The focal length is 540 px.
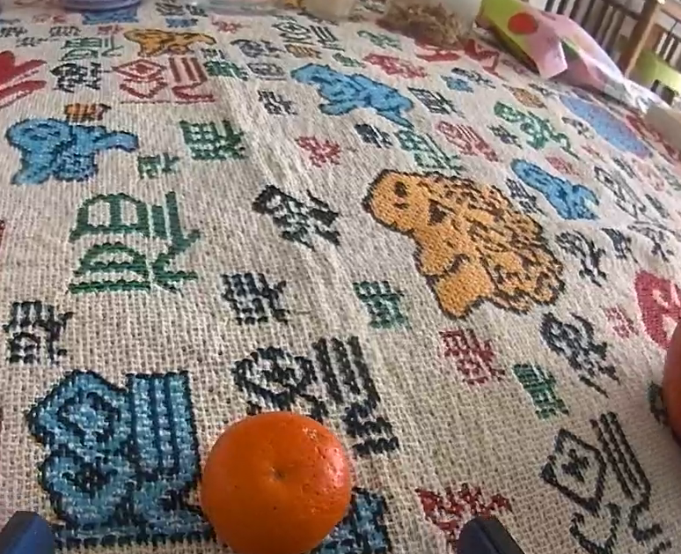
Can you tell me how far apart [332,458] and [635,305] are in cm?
19.9

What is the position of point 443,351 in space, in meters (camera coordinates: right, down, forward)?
(0.034, 0.024, 0.178)

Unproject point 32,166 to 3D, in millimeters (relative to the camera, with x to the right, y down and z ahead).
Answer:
(-125, -51, 198)

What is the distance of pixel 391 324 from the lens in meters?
0.18

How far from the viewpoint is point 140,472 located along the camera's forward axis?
0.392 ft

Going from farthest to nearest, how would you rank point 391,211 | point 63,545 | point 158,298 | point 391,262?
point 391,211
point 391,262
point 158,298
point 63,545

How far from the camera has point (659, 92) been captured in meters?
1.81

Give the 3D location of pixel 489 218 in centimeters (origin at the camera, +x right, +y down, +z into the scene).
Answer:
(7.0, -2.9, 25.0)

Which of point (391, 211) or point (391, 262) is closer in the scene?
point (391, 262)

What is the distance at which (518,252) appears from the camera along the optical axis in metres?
0.23

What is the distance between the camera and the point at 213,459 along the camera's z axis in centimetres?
10.9

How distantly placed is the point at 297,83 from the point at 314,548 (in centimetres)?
25.9

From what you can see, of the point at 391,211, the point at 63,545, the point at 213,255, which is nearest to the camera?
the point at 63,545

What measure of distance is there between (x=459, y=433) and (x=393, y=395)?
0.91 inches

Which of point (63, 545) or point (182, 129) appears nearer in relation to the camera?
point (63, 545)

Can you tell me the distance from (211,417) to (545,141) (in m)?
0.31

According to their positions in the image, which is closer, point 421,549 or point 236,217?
point 421,549

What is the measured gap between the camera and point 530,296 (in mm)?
216

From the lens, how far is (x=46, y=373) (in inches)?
5.19

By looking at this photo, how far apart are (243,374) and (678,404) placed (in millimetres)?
158

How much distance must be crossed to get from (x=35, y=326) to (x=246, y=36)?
289 millimetres

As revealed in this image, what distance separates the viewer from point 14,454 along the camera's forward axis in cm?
11.2

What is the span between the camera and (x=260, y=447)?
0.11m
